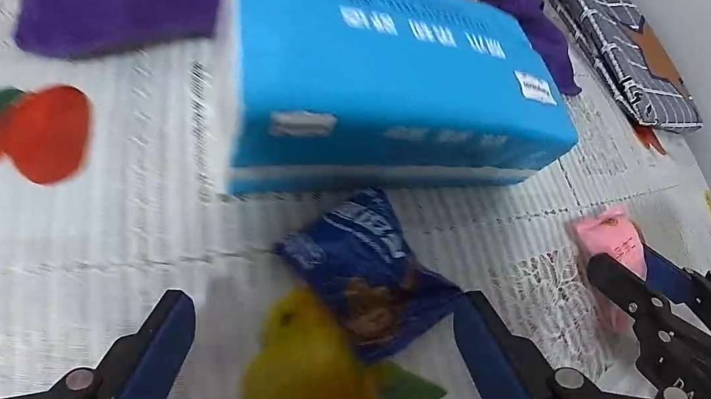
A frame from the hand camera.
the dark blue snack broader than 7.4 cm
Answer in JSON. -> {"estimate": false}
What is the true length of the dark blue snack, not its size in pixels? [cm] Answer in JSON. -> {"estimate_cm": 5.9}
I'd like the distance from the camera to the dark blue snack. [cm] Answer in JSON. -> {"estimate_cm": 14.1}
